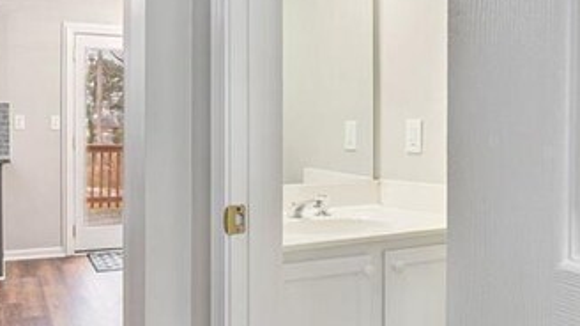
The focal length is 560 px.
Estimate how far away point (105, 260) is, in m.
4.965
